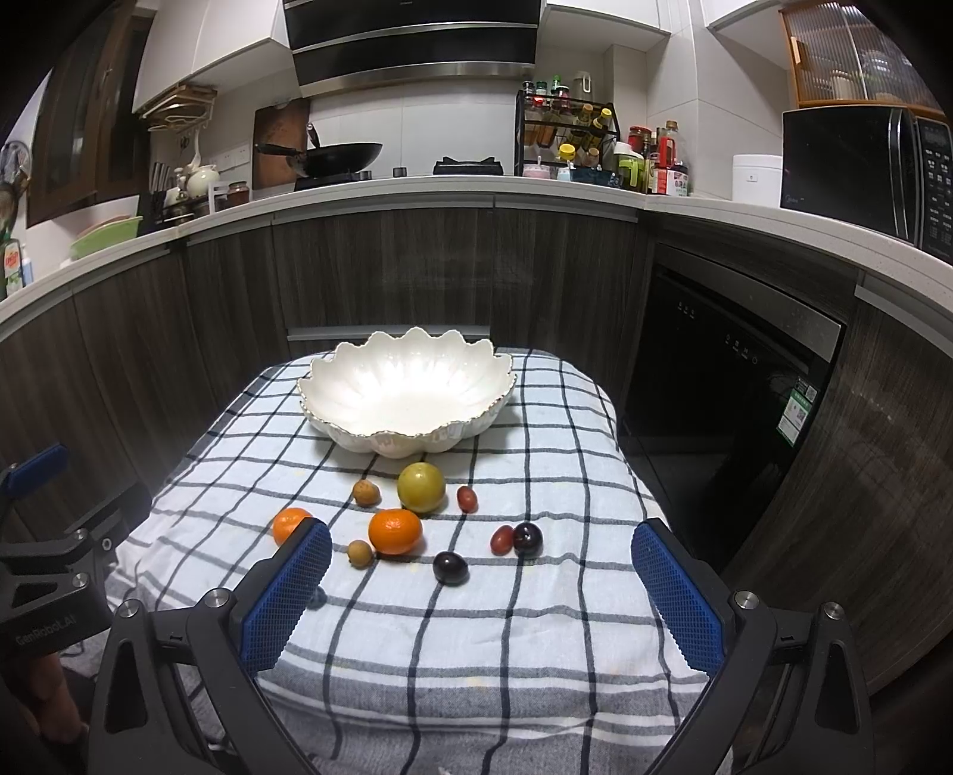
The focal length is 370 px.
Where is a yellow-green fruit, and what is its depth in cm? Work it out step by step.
Position in the image: (421, 486)
Edge pixels: (396, 488), (445, 488)
Apparent span = 445 - 396 = 49 px
Real span ≈ 4.6 cm
Depth = focal length × real span / apparent span = 370 × 4.6 / 49 = 34.7 cm
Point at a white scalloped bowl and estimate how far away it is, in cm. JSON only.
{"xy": [405, 388], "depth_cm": 55.1}
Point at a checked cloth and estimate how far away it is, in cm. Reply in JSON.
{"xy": [536, 477], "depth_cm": 39.0}
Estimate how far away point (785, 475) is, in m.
0.368
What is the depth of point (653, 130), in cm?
89.0
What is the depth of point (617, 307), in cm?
89.4
